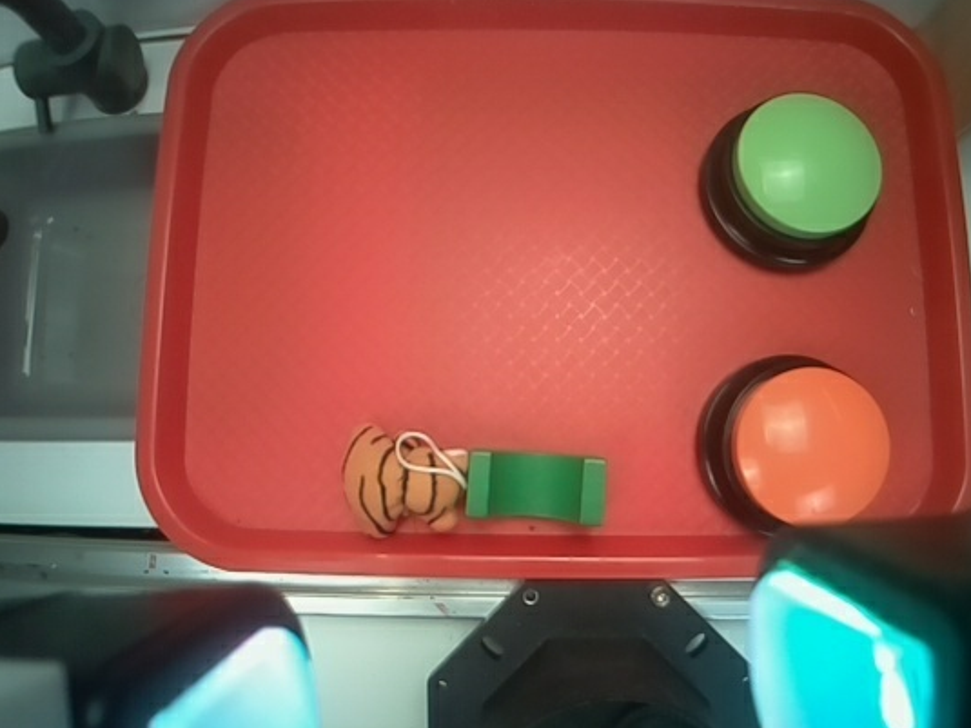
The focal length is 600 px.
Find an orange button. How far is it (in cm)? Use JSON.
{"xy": [810, 443], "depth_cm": 26.0}
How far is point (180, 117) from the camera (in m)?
0.292
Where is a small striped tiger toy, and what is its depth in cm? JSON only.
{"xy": [392, 478], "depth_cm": 27.3}
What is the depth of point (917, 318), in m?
0.301
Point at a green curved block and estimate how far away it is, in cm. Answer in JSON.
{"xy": [534, 489], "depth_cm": 26.9}
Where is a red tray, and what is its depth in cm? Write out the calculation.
Pixel: (445, 198)
Edges: (147, 281), (968, 281)
Apparent size = 968 - 147 = 821 px
True size ≈ 40.6 cm
Distance = focal length × true size / apparent size = 600 × 40.6 / 821 = 29.7 cm
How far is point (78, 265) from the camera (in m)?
0.302
